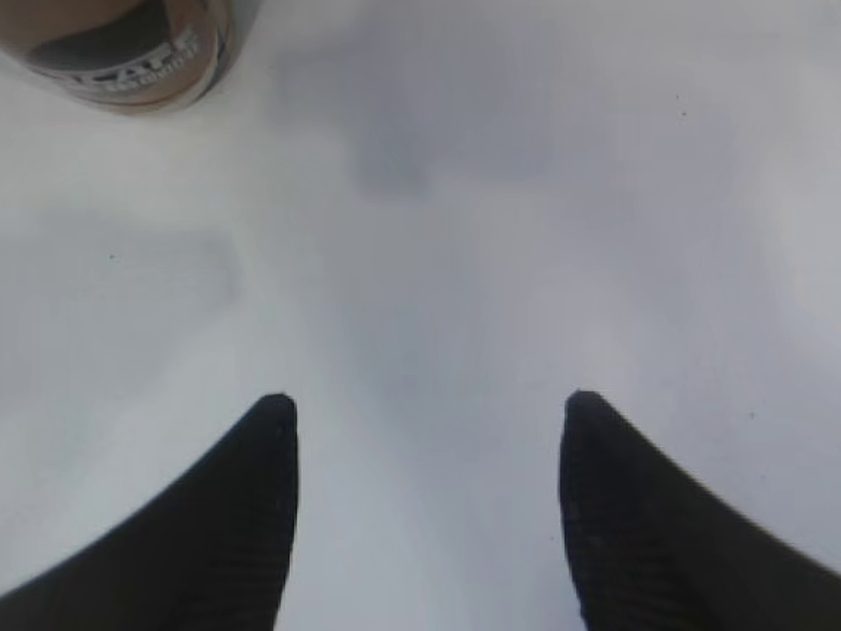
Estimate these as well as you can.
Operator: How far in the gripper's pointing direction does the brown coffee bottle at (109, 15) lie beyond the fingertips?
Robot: 2.1 in along the approach axis.
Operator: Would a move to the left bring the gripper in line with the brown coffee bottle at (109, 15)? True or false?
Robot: True
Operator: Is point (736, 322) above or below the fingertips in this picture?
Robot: Point (736, 322) appears above the fingertips in the picture.
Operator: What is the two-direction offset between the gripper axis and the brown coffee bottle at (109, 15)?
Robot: Move 2.5 in to the left and 2.6 in up.
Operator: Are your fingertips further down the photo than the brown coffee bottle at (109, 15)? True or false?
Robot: True.
